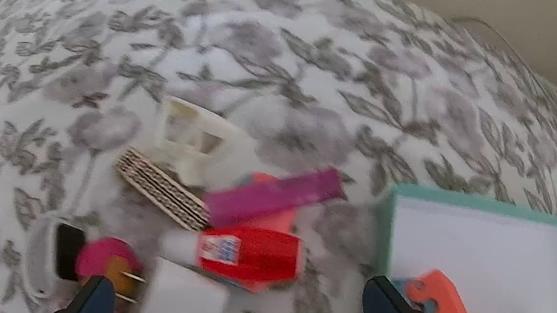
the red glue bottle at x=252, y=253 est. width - 3cm.
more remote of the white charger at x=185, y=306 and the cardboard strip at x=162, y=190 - The cardboard strip.
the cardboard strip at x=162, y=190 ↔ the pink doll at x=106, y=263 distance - 6cm.
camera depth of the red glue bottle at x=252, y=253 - 15cm.
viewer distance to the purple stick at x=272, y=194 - 17cm.
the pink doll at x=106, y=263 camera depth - 15cm.
